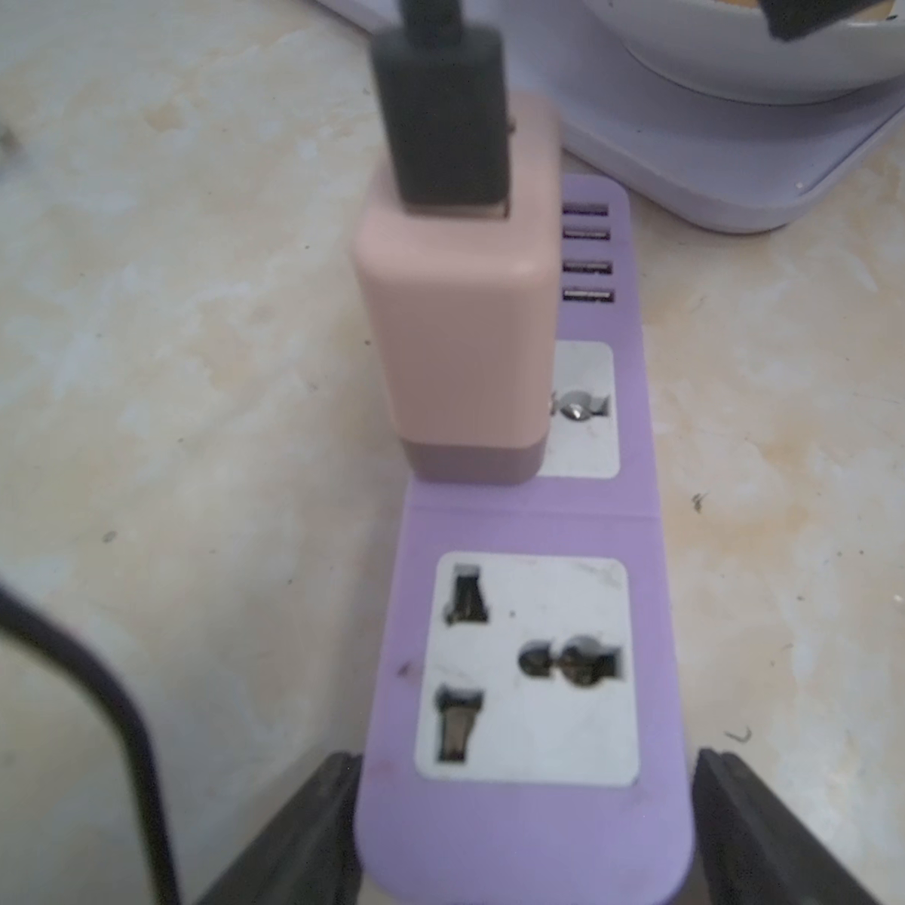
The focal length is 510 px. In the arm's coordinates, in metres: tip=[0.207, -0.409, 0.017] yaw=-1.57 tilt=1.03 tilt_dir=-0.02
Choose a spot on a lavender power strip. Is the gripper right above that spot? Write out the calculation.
Lavender power strip: pixel (501, 840)
Spot straight below the gripper: (507, 750)
Error right in the picture ~ -0.002 m
Error up in the picture ~ -0.012 m
Picture right, in the arm's axes = (cos(yaw), sin(yaw)) = (cos(-1.57), sin(-1.57)) = (0.001, -1.000)
Picture up, in the arm's axes = (-sin(yaw), cos(yaw)) = (1.000, 0.001)
Move = error right * picture right + error up * picture up = -0.002 * (0.001, -1.000) + (-0.012) * (1.000, 0.001) = (-0.012, 0.002) m
Target = tip + move = (0.207, -0.409) + (-0.012, 0.002) = (0.195, -0.407) m
Distance to move = sqrt((-0.012)**2 + 0.002**2) = 0.012 m
Lined up (within 0.02 m)? 0.012 < 0.02, so yes
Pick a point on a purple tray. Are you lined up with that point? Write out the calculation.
Purple tray: pixel (737, 164)
Spot straight below the gripper: (507, 750)
Error right in the picture ~ 0.086 m
Error up in the picture ~ 0.182 m
Picture right, in the arm's axes = (cos(yaw), sin(yaw)) = (cos(-1.57), sin(-1.57)) = (0.001, -1.000)
Picture up, in the arm's axes = (-sin(yaw), cos(yaw)) = (1.000, 0.001)
Move = error right * picture right + error up * picture up = 0.086 * (0.001, -1.000) + 0.182 * (1.000, 0.001) = (0.182, -0.086) m
Target = tip + move = (0.207, -0.409) + (0.182, -0.086) = (0.389, -0.495) m
Distance to move = sqrt(0.182**2 + (-0.086)**2) = 0.201 m
Lined up (within 0.02 m)? 0.201 >= 0.02, so no
